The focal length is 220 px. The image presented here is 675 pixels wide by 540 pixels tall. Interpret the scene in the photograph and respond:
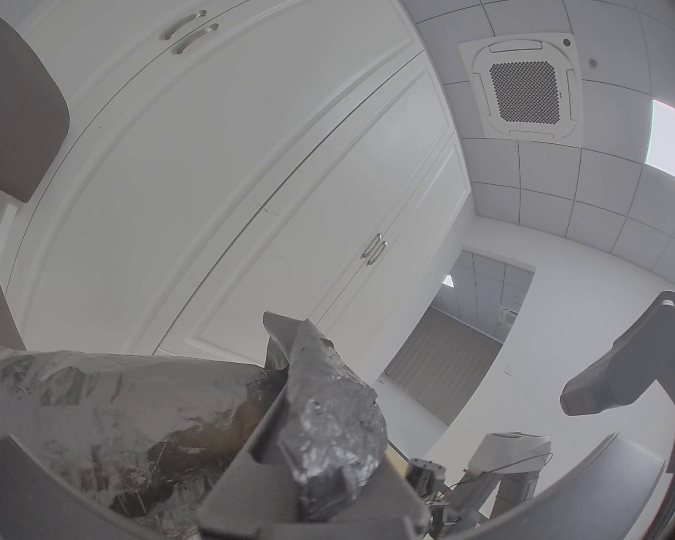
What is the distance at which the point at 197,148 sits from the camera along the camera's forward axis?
0.35 meters

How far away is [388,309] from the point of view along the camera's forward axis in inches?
38.51

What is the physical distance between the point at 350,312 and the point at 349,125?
626 mm

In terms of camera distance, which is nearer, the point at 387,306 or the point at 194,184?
the point at 194,184

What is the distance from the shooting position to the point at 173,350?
0.45 meters

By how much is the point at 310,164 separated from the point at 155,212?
14.88 inches

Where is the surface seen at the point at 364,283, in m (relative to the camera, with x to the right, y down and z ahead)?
(0.098, 0.051, 0.813)

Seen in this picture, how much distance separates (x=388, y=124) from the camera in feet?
2.07

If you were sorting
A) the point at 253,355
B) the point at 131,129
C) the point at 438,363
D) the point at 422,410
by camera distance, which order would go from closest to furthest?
the point at 131,129
the point at 253,355
the point at 422,410
the point at 438,363

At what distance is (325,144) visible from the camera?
1.727ft

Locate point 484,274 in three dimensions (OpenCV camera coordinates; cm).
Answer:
(265.5, 9.5, 364.4)

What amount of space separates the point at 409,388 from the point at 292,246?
21.181 feet

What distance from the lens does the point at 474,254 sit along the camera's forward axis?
134.07 inches

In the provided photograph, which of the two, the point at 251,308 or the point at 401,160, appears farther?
the point at 401,160

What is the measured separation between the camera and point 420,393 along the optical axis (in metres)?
5.50

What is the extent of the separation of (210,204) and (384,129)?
56.2cm

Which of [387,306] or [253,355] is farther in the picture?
[387,306]

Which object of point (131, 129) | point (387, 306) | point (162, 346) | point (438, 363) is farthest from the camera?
point (438, 363)

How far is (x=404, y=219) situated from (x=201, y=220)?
2.284 ft

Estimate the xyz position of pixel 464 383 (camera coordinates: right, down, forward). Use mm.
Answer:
(3466, 3034, 5197)

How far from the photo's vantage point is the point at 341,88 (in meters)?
0.49

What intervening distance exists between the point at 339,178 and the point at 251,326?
19.12 inches

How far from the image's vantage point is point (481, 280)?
150.38 inches
